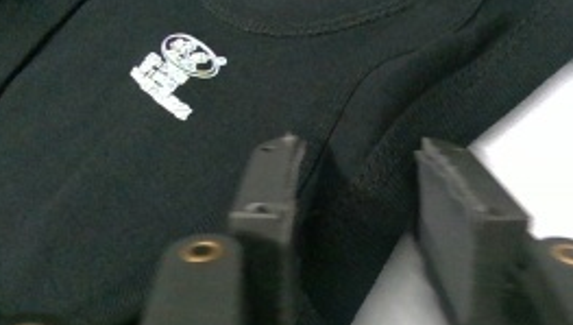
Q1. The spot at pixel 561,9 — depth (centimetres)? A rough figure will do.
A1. About 9cm from the camera.

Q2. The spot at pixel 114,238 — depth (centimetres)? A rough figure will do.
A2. About 12cm from the camera.

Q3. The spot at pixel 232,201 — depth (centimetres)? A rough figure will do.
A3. About 11cm from the camera.

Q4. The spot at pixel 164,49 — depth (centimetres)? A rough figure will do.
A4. About 15cm from the camera.

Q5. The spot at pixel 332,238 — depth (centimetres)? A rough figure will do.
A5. About 9cm from the camera.

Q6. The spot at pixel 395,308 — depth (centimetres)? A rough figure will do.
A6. About 10cm from the camera.

